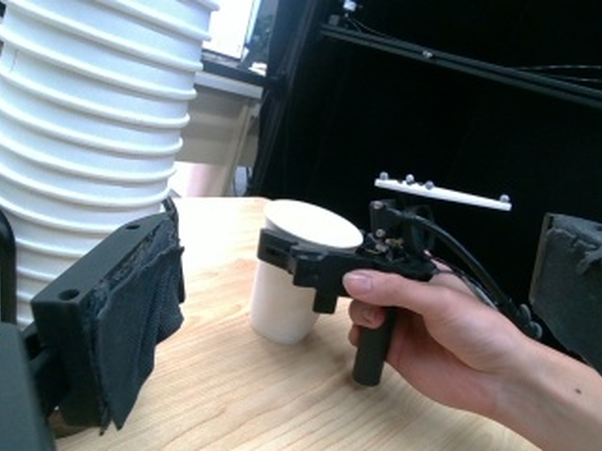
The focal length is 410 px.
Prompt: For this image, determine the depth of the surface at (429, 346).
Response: 12 inches.

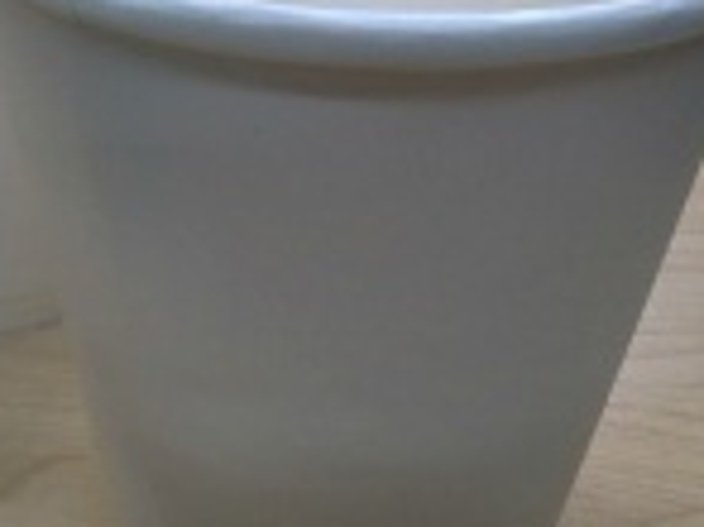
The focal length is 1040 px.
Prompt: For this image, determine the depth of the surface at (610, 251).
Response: 4 inches.

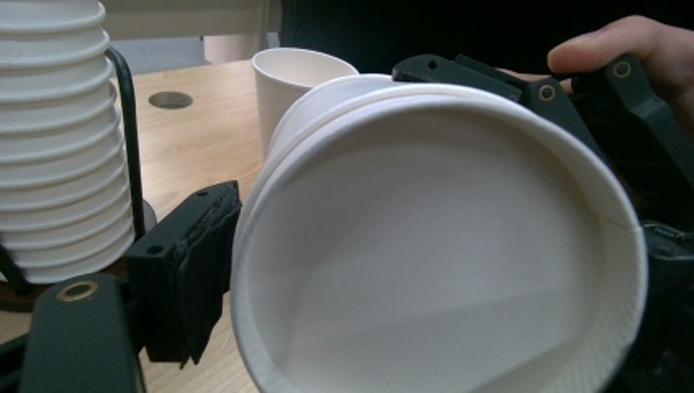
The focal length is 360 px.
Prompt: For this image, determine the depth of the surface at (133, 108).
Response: 8 inches.

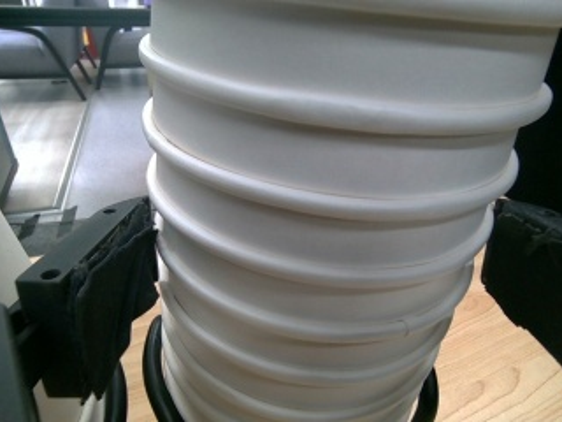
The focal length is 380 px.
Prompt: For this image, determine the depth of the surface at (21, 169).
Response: 74 inches.

